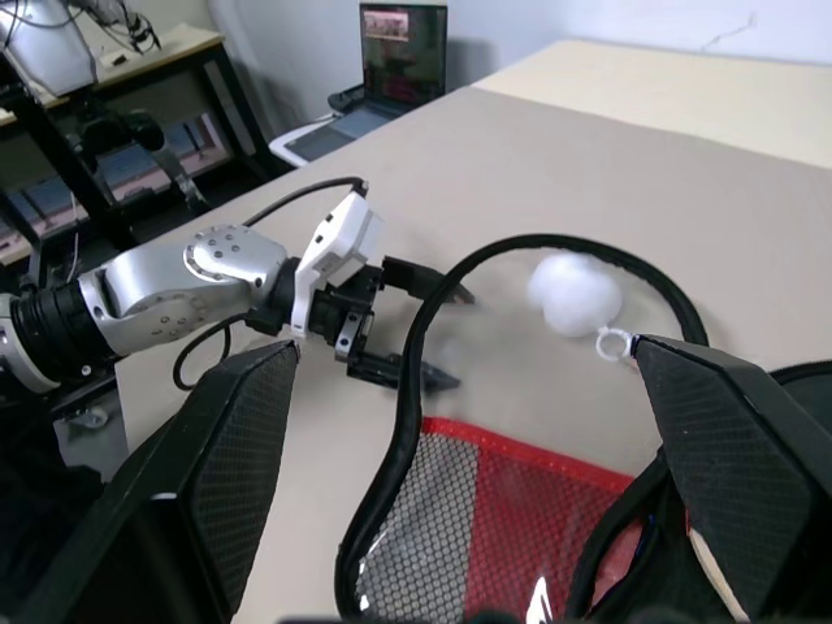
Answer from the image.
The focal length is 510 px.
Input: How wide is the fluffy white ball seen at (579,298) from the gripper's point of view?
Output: 5.9 cm
